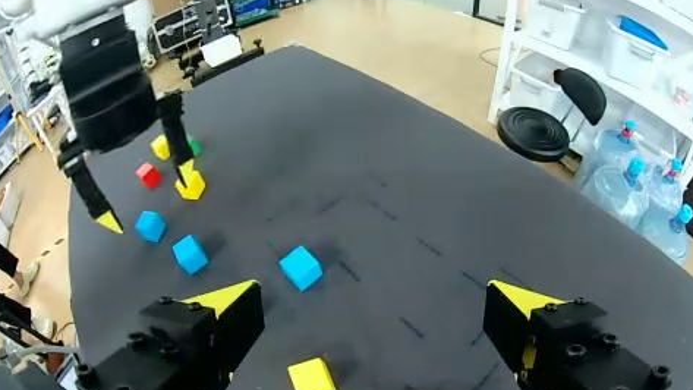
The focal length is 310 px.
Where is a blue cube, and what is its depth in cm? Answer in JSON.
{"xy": [191, 257], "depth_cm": 29.8}
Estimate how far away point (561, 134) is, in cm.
108.2
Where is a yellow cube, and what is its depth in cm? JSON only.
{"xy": [311, 379], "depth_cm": 21.4}
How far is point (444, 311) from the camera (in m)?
0.29
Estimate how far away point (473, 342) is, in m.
0.26
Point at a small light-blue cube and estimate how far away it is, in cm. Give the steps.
Pixel: (302, 267)
Edge pixels: (290, 254), (313, 283)
Span in pixels = √((313 - 290)² + (283 - 254)²) = 37 px
Real span ≈ 3.7 cm
Distance = focal length × real span / span in pixels = 310 × 3.7 / 37 = 31.0 cm
